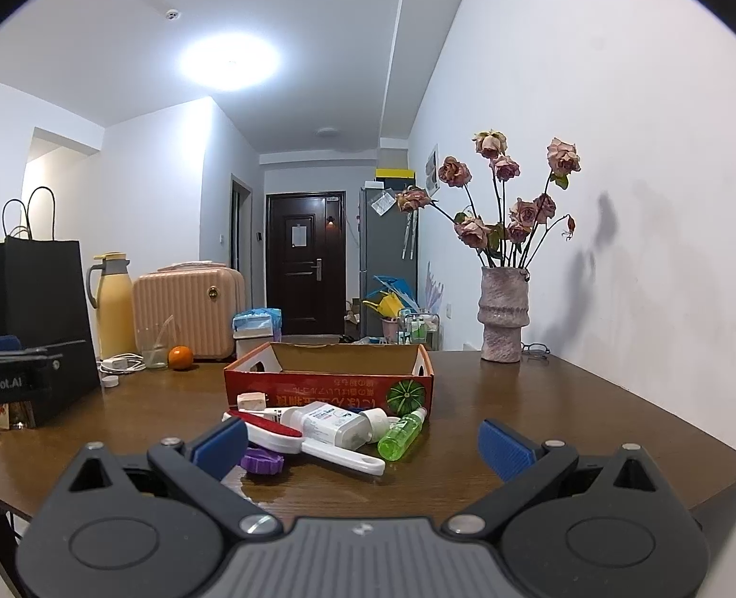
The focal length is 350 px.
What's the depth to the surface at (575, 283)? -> 0.820 meters, roughly.
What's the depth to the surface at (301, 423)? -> 0.414 meters, roughly.
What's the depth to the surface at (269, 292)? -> 5.114 meters, roughly.
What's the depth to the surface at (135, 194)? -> 2.764 meters, roughly.
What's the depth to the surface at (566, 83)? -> 0.734 meters, roughly.
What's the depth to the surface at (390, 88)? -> 2.678 meters, roughly.
